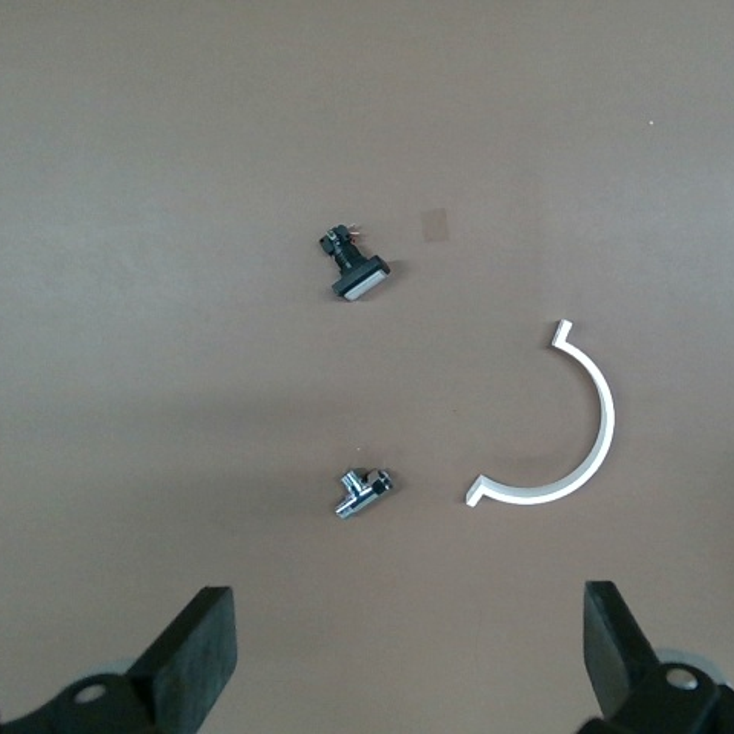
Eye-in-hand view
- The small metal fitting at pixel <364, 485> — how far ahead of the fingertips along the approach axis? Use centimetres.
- Something like 39 cm.
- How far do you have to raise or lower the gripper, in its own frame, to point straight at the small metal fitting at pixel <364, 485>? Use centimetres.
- The gripper's vertical error to the small metal fitting at pixel <364, 485>, expressed in its own frame, is 8 cm down.
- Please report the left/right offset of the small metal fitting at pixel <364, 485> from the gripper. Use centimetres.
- For the small metal fitting at pixel <364, 485>: 7 cm to the left.
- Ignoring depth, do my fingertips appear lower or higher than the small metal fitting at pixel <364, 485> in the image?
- In the image, the fingertips appear lower than the small metal fitting at pixel <364, 485>.
